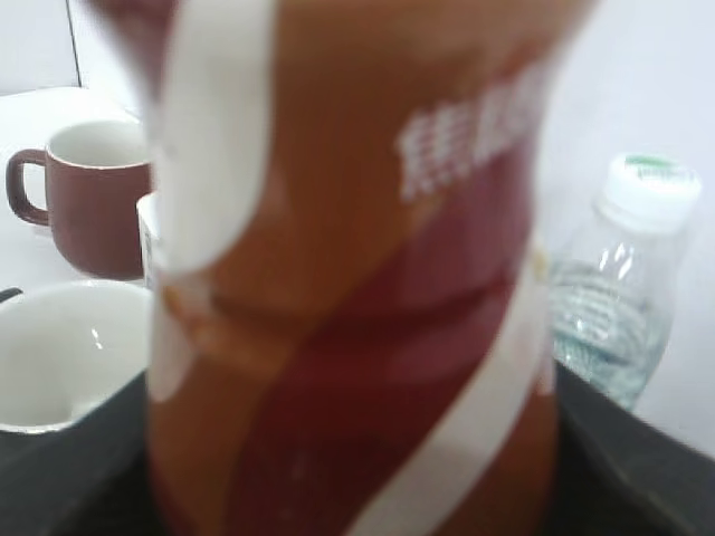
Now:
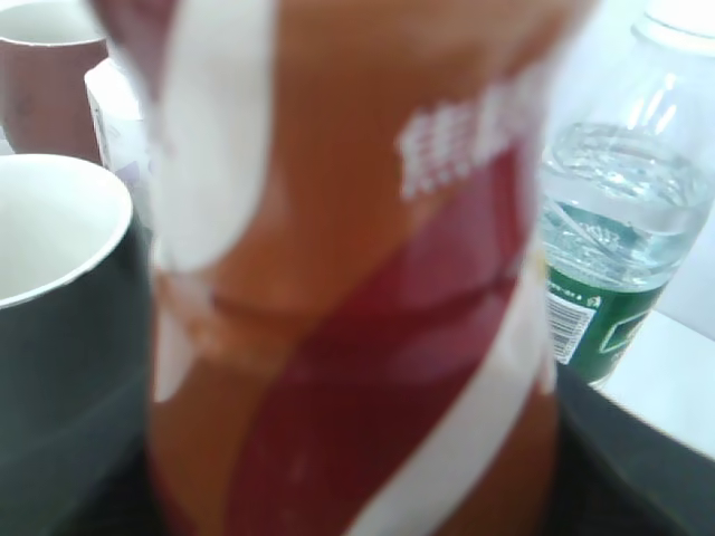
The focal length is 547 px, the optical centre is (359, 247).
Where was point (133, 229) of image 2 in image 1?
hidden
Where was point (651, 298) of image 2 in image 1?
hidden
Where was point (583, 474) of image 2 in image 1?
on the gripper
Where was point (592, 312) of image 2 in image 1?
hidden
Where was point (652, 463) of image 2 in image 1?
on the gripper
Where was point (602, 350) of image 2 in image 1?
hidden
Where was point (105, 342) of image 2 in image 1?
hidden
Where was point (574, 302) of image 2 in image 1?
hidden
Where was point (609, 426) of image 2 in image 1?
on the gripper
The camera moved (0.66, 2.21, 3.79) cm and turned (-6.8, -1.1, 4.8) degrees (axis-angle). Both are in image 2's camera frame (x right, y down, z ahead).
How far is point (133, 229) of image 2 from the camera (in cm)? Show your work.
Same point in image 1: hidden, so can't triangulate
Depth by eye ≈ 17.9 cm
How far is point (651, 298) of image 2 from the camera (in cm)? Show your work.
Same point in image 1: hidden, so can't triangulate
Depth by eye ≈ 19.5 cm
